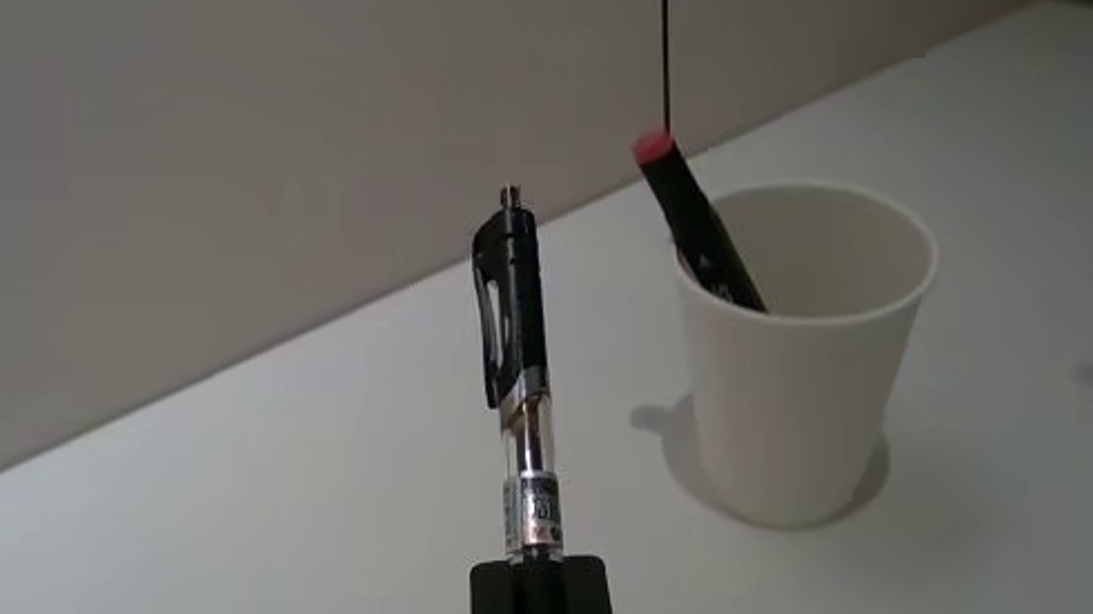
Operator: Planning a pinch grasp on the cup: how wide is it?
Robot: About 0.073 meters
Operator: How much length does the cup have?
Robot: About 0.131 meters
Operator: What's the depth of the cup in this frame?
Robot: About 0.285 meters
